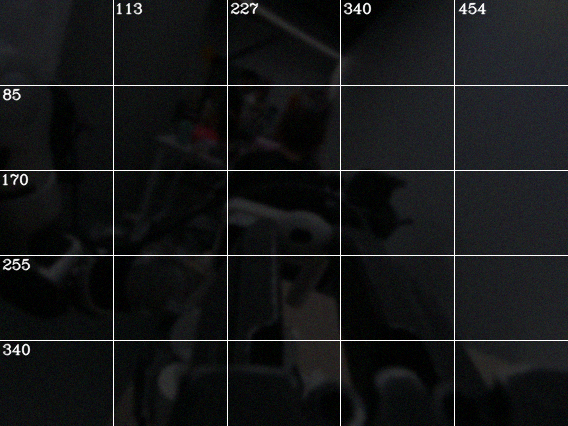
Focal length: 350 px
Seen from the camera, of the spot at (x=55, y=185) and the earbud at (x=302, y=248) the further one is the spot at (x=55, y=185).
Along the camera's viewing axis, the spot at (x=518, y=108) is 113.0 centimetres out.
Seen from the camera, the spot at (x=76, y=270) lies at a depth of 31.6 centimetres.
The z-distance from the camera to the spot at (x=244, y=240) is 8.5 centimetres.
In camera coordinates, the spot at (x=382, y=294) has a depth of 6.5 centimetres.
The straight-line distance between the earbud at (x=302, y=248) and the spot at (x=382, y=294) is 3.8 centimetres.
